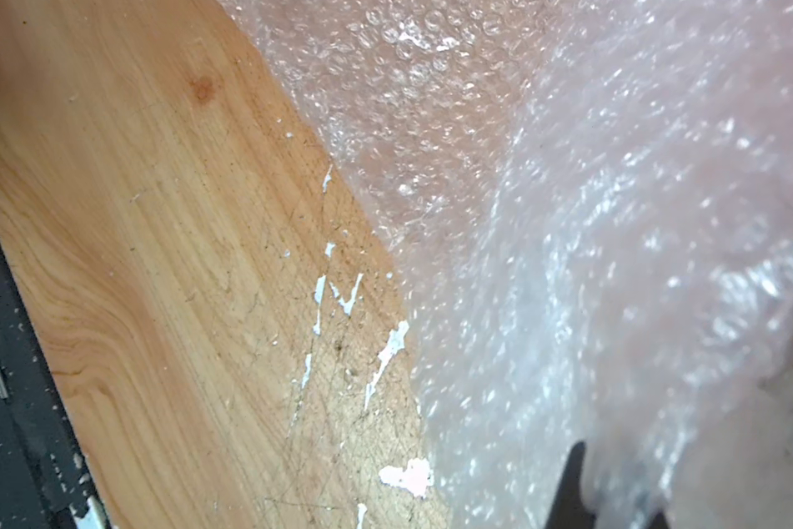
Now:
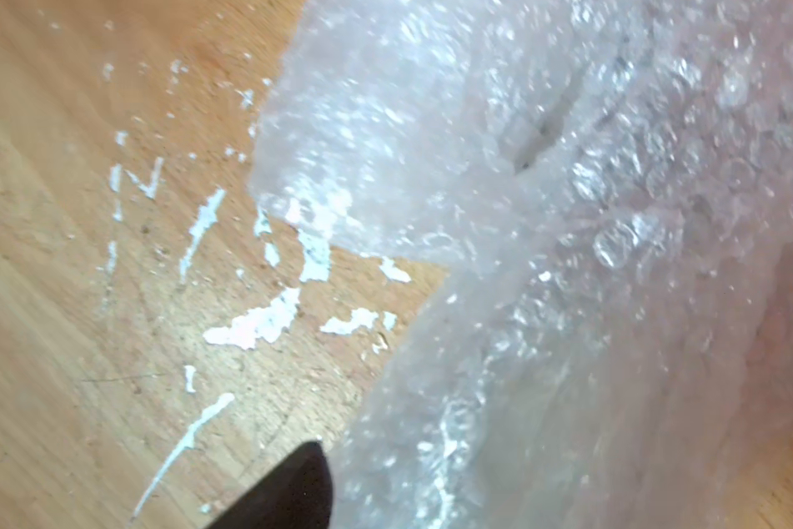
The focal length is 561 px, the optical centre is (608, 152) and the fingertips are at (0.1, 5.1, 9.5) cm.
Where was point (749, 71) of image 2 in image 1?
out of view
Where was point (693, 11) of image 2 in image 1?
out of view
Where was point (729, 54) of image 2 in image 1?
out of view
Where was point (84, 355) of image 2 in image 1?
[270, 470]
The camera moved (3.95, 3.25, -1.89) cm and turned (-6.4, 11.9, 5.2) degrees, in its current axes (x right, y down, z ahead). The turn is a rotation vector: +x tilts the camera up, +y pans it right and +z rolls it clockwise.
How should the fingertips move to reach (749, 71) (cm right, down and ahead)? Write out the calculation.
Match in image 1: out of view, so can't triangulate
Depth by eye ≈ 15.0 cm
Right of the camera ≈ 3.8 cm
Down from the camera ≈ -2.0 cm
Offset = (right, down, depth) - fingertips = (3.8, -2.0, 15.0) - (0.1, 5.1, 9.5) = (3.7, -7.1, 5.5) cm
Between the fingers? no
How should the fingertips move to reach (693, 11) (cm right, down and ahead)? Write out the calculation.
Match in image 1: out of view, so can't triangulate
Depth by eye ≈ 15.4 cm
Right of the camera ≈ 2.3 cm
Down from the camera ≈ -3.6 cm
Offset = (right, down, depth) - fingertips = (2.3, -3.6, 15.4) - (0.1, 5.1, 9.5) = (2.2, -8.7, 5.9) cm
Between the fingers? no
